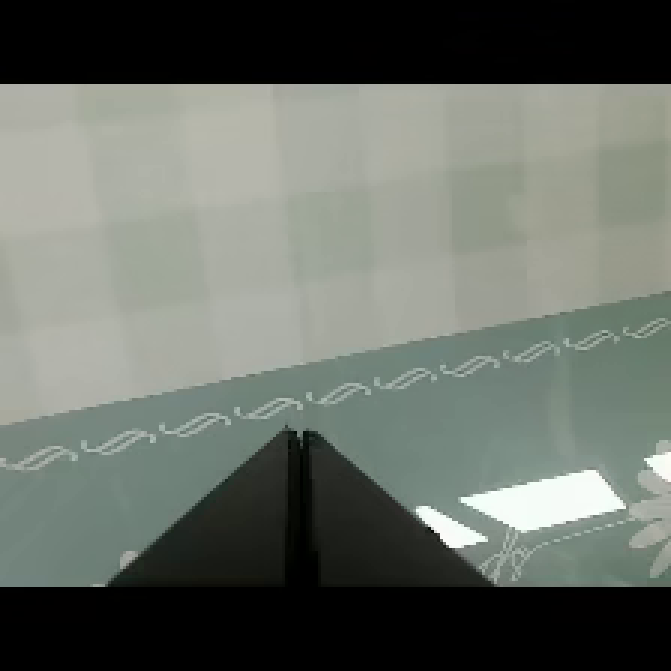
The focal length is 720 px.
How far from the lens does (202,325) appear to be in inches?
12.59

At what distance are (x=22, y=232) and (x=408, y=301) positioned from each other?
17.3cm

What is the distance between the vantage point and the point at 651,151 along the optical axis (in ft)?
1.165

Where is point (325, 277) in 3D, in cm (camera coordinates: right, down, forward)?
(0.6, -3.2, 32.9)

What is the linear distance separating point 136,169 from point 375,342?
134 millimetres

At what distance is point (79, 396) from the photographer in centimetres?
31.4

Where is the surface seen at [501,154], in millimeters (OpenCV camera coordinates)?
(88, -90, 335)

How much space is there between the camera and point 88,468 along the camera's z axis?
0.324 m

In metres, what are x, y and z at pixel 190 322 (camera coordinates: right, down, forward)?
(-0.054, -0.011, 0.318)

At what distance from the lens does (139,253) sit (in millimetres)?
305

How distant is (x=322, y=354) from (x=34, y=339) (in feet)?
0.416

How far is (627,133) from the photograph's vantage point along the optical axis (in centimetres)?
34.9

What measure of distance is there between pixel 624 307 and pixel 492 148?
0.377ft

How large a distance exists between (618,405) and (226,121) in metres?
0.256

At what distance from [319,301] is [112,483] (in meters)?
0.126

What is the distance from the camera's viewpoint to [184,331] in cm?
31.9

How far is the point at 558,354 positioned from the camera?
14.70 inches

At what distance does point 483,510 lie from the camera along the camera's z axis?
387 mm
